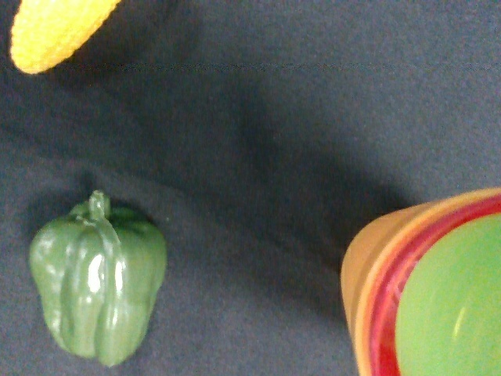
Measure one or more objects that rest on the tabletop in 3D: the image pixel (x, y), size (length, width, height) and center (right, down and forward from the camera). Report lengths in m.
green bell pepper: [98, 269], [0.058, 0.047, 0.043], [-0.057, 0.033, 0.187] m

